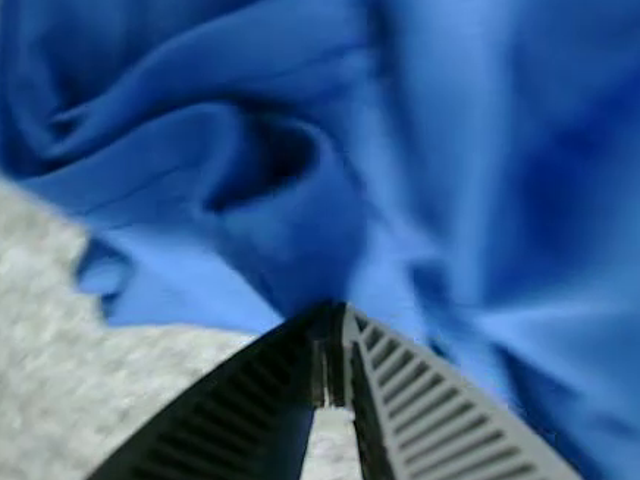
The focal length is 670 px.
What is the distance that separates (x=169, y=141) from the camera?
0.466ft

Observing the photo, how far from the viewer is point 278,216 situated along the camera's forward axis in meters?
0.14

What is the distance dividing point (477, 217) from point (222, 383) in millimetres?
75

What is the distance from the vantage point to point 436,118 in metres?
0.14

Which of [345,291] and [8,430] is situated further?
[8,430]

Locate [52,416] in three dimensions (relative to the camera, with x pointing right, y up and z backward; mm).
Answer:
(-77, -51, -201)

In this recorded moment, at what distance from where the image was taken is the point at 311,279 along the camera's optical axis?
0.15m

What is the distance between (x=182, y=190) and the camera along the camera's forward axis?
0.14 meters

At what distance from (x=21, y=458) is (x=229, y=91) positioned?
0.14 metres

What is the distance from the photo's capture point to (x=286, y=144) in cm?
14.3

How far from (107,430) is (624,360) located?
14.4cm

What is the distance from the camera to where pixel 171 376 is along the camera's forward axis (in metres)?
0.19

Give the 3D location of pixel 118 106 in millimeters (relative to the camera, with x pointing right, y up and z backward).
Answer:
(-42, 28, -142)

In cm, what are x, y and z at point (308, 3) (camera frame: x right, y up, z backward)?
(-0.2, 4.8, -13.4)

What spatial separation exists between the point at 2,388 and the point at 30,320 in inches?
1.13

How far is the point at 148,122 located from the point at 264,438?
76mm

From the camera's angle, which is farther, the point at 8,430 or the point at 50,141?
the point at 8,430

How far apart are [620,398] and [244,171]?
10.3 cm

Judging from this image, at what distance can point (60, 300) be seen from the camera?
17.6cm

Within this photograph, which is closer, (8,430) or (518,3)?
(518,3)

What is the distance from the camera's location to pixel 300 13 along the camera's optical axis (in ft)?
0.44
